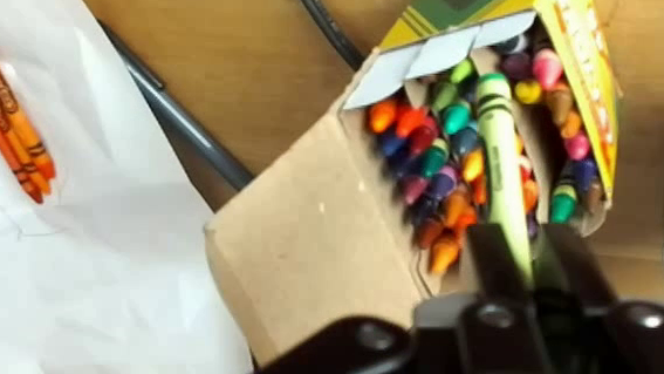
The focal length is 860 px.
- Find the distance between the spot at pixel 35,104 and the camera. (Unit: metres) Answer in a sentence.
- The image puts the spot at pixel 35,104 at a depth of 0.448 metres.
- the spot at pixel 642,228 or the spot at pixel 527,249 nearer to camera
Answer in a sentence.
- Checking the spot at pixel 642,228 against the spot at pixel 527,249, the one with less depth is the spot at pixel 527,249.
- Now find how far the spot at pixel 187,48 is from the spot at pixel 213,108. (Unit: metres) Answer in a sentence.
- The direct distance between the spot at pixel 213,108 and the spot at pixel 187,48 works out to 0.031 metres.
- Seen from the camera, which is farther off, the spot at pixel 187,48 or the spot at pixel 389,204? Answer in a sentence.
- Seen from the camera, of the spot at pixel 187,48 and the spot at pixel 389,204 the further one is the spot at pixel 187,48.
- Depth reading at the spot at pixel 213,108, in metres? Answer in a sentence.
- From the lens, the spot at pixel 213,108 is about 0.419 metres away.
- Given 0.2 metres, is the spot at pixel 244,5 nearer the camera than that? (yes/no)
- no
- In the actual world, the spot at pixel 35,104 is how far from the spot at pixel 642,228, in metres? Answer in a sentence.
- The segment joining the spot at pixel 35,104 and the spot at pixel 642,228 has a length of 0.306 metres.
